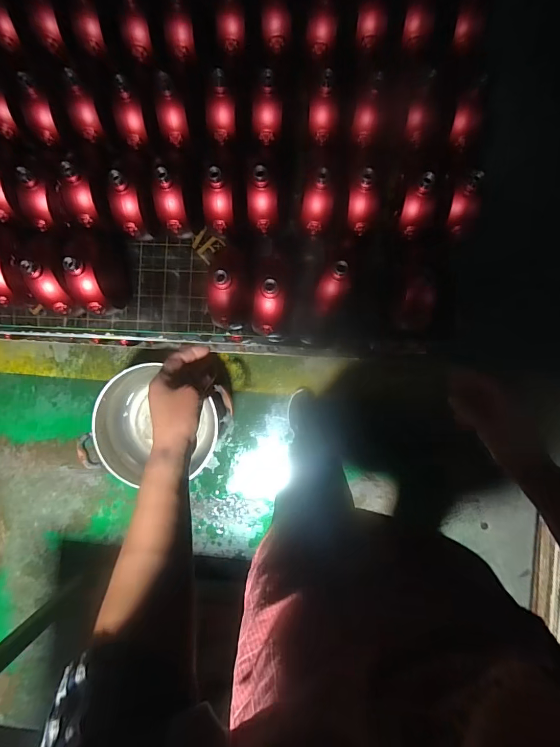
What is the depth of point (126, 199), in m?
0.67
